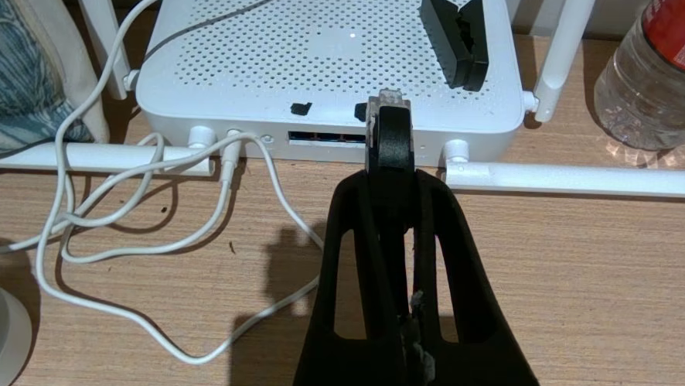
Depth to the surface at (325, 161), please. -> roughly 0.277 meters
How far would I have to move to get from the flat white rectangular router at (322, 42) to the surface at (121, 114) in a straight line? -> roughly 0.124 meters
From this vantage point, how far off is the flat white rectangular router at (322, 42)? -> roughly 0.275 meters
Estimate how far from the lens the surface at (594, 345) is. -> roughly 0.220 meters
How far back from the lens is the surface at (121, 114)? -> roughly 0.295 meters
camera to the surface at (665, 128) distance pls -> roughly 0.267 meters
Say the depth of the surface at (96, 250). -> roughly 0.249 meters
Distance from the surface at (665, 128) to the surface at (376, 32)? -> roughly 0.162 meters
